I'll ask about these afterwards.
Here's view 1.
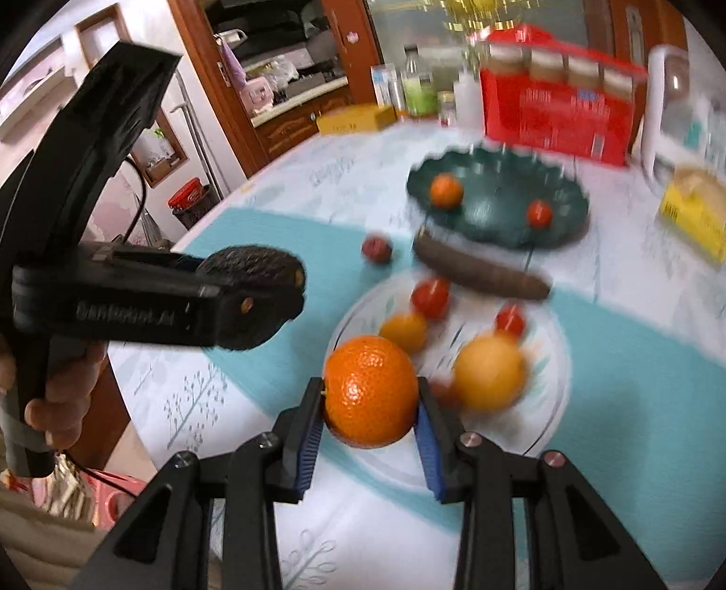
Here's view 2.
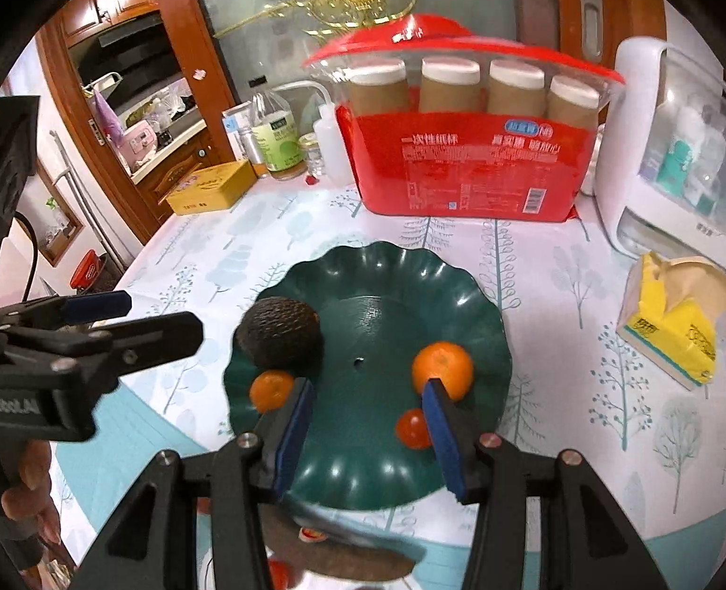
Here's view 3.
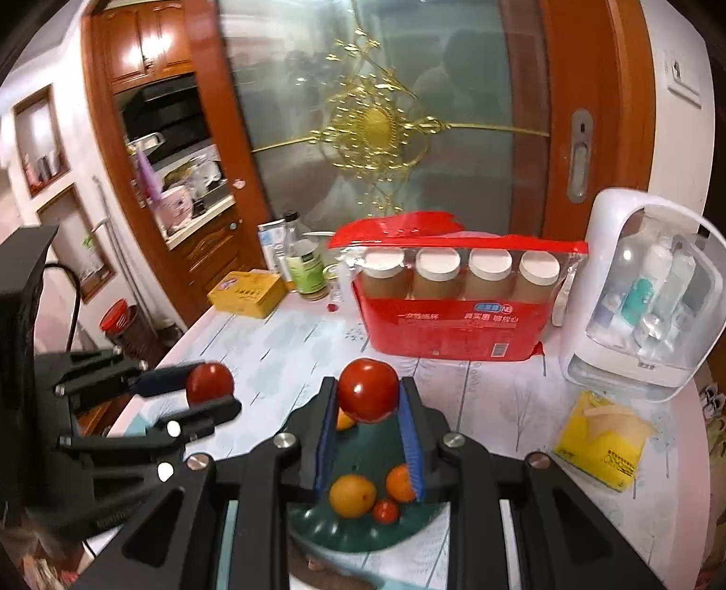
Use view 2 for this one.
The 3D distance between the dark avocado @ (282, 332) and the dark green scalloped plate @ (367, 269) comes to 113 mm.
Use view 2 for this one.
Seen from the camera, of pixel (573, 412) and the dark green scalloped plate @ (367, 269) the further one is the dark green scalloped plate @ (367, 269).
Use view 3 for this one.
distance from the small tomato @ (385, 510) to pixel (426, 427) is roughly 266 mm
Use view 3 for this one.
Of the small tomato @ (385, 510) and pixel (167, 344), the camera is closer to the small tomato @ (385, 510).
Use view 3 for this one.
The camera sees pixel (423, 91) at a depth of 382 mm.
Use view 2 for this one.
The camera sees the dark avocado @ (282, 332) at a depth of 212 mm.
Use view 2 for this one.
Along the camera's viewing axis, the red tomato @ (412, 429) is 177 mm out.
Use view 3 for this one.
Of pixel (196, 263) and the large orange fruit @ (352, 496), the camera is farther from pixel (196, 263).
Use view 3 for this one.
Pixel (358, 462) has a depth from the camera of 331 mm.
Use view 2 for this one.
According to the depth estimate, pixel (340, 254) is 293 mm from the camera.
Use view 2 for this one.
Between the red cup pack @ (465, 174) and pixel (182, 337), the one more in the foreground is pixel (182, 337).
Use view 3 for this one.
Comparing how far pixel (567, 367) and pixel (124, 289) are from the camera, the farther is pixel (124, 289).
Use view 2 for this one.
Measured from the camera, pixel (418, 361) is 201 mm away.
